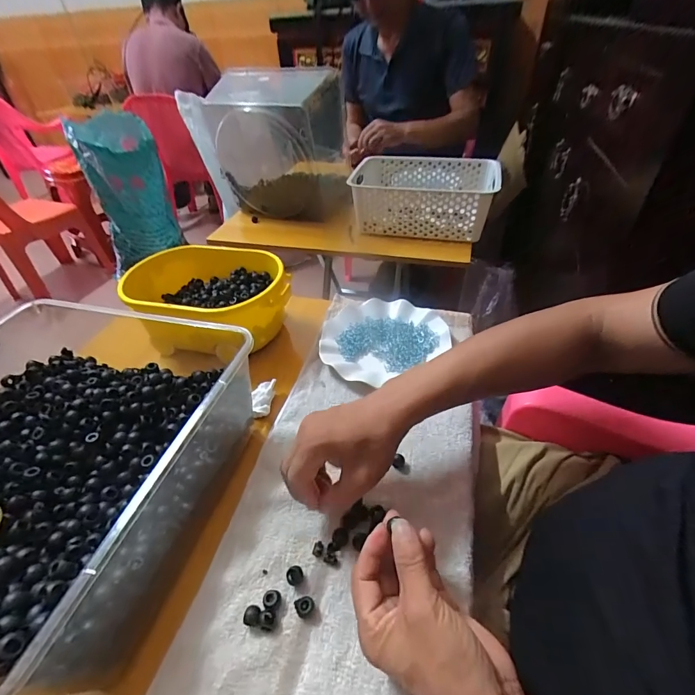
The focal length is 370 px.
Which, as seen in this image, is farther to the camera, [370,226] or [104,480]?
[370,226]

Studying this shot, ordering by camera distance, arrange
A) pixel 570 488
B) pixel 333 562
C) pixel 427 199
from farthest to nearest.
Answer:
pixel 427 199 > pixel 570 488 > pixel 333 562

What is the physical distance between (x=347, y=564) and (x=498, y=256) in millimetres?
1782

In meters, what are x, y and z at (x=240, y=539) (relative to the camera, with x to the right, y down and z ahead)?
(-0.105, 0.188, 0.368)

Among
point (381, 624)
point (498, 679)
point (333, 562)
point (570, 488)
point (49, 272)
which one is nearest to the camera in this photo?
point (498, 679)

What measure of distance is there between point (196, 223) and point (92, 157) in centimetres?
108.1

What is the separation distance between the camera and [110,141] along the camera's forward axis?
1358 mm

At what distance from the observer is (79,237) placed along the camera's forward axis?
5.899ft

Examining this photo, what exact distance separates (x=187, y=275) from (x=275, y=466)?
0.381 metres

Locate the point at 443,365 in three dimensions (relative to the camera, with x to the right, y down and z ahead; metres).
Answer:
(0.097, 0.018, 0.378)

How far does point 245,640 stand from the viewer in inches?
12.11

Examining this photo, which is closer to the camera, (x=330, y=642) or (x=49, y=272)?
(x=330, y=642)

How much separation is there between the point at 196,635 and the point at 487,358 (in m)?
0.354

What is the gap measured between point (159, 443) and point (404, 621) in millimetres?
290

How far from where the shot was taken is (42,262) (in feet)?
6.248

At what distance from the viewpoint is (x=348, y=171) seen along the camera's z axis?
49.58 inches

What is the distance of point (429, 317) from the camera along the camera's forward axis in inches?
22.86

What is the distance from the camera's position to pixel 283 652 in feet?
0.987

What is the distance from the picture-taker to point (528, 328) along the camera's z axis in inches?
14.73

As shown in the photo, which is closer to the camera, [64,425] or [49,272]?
[64,425]

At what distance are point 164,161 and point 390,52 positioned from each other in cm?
138.1

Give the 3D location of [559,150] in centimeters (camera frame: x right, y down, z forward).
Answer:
(60.8, -56.6, 107.4)

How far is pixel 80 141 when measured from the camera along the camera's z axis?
121.0cm
